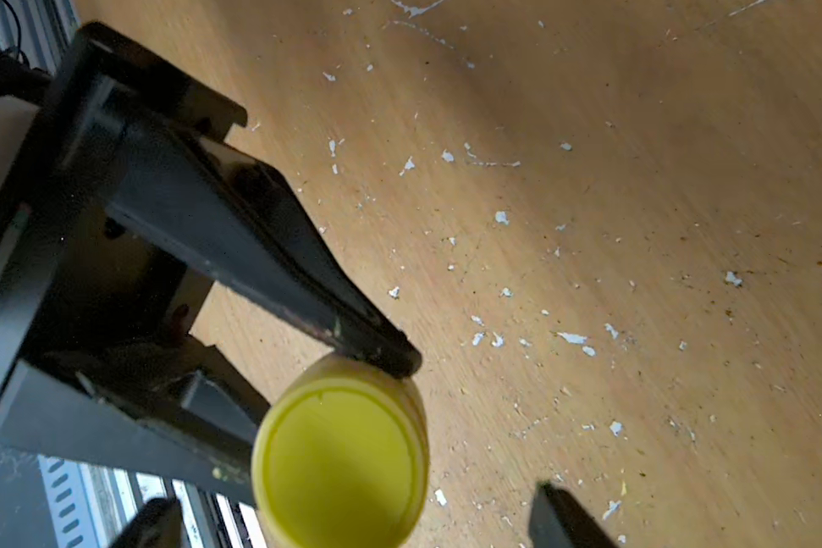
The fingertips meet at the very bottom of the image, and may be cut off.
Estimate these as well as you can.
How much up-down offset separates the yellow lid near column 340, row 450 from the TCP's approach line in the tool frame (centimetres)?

up by 0.2 centimetres

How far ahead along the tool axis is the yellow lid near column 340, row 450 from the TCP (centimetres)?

1.3 centimetres

